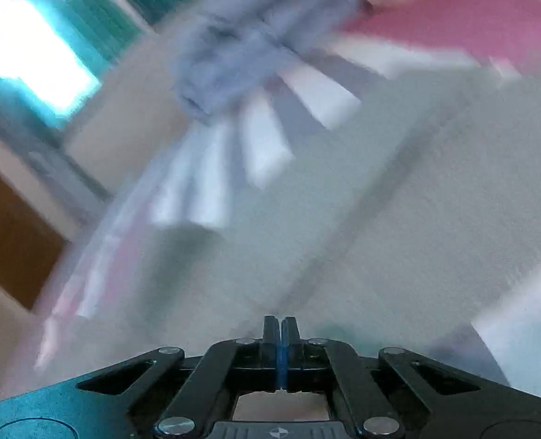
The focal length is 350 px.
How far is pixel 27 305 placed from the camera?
2023 mm

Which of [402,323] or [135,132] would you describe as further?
[135,132]

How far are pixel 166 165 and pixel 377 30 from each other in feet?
2.133

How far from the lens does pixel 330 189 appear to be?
26.6 centimetres

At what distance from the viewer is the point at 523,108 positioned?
17.8cm

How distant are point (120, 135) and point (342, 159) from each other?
1632mm

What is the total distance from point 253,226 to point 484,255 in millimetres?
206

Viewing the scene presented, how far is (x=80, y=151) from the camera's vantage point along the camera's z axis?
1645 millimetres

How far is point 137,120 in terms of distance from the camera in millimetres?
1617

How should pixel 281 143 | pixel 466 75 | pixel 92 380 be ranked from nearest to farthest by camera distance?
1. pixel 92 380
2. pixel 466 75
3. pixel 281 143

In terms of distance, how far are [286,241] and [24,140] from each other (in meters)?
1.791

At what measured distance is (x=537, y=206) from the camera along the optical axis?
0.434 ft

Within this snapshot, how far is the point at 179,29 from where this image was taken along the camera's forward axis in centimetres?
145.5

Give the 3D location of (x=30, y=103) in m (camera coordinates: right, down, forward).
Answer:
(-1.323, -0.659, 1.509)

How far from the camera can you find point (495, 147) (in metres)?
0.175

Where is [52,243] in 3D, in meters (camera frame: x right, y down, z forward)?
(-1.341, 0.132, 1.833)

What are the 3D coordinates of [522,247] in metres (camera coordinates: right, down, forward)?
(0.113, 0.011, 0.126)

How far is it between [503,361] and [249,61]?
81.3 cm

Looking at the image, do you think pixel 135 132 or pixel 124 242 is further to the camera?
pixel 135 132

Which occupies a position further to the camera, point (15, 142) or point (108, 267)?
point (15, 142)

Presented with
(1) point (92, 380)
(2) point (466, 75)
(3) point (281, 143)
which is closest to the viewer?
(1) point (92, 380)

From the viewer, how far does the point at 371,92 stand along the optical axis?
350mm

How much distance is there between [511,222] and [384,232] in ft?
0.248
